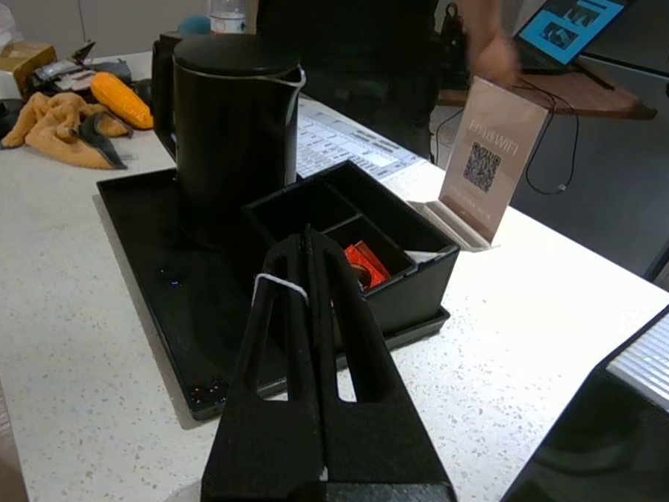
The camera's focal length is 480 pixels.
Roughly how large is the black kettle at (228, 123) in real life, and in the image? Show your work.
True size ≈ 21.1 cm
Opposite edges: (228, 35), (228, 245)
Apparent size = 245 - 35 = 210 px
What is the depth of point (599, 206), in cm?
138.0
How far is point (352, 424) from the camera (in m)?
0.08
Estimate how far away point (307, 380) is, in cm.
8.4
